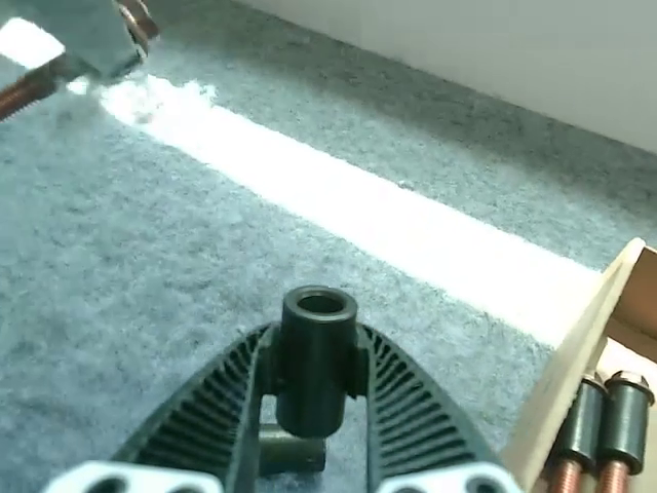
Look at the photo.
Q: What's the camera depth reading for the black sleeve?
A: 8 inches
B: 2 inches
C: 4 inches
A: C
